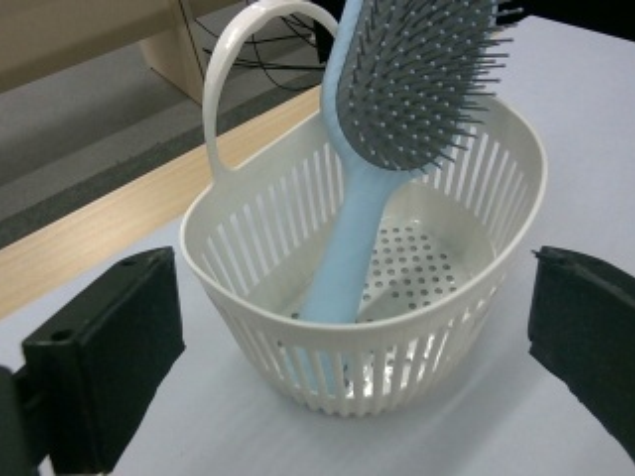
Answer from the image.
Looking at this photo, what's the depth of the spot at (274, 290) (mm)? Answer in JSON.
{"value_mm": 242}
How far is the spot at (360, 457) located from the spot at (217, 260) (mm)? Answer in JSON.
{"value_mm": 111}
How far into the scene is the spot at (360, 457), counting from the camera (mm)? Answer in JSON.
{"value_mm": 196}
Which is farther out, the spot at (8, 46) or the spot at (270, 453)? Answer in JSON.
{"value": "spot at (8, 46)"}
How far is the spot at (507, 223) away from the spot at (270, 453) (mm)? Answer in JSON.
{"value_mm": 157}
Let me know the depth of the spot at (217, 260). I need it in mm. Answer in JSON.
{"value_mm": 194}
